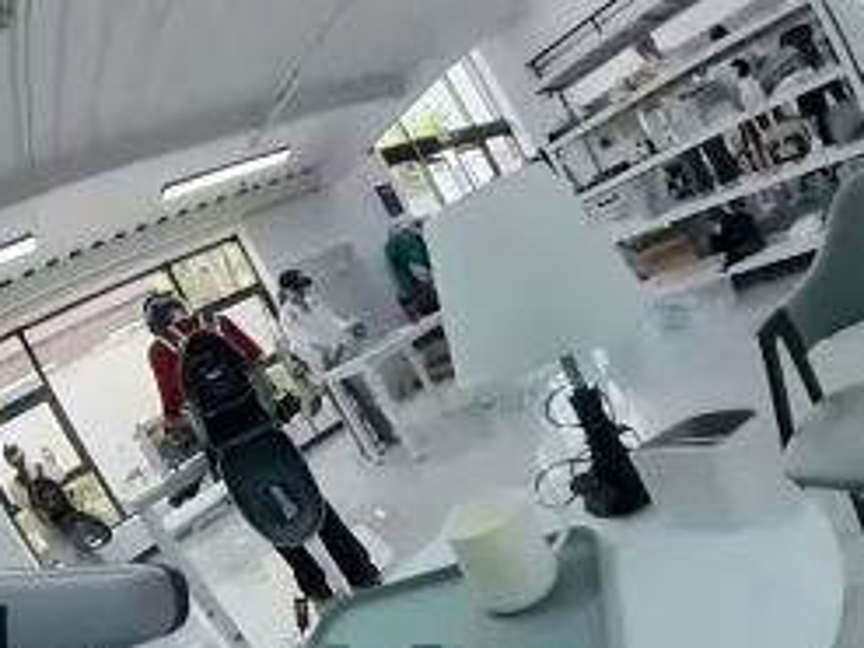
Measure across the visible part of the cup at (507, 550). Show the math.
True size ≈ 9.2 cm
Edge pixels: (460, 574), (551, 528)
Apparent size = √((551 − 460)² + (574 − 528)²) = 102 px
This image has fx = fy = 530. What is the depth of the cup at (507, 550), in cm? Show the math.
Distance from the camera = focal length × true size / apparent size = 530 × 9.2 / 102 = 47.8 cm
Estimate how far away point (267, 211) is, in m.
4.81
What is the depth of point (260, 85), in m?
3.40
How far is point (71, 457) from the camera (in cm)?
414.8
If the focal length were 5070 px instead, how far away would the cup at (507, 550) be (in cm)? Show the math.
Distance from the camera = focal length × true size / apparent size = 5070 × 9.2 / 102 = 457.3 cm
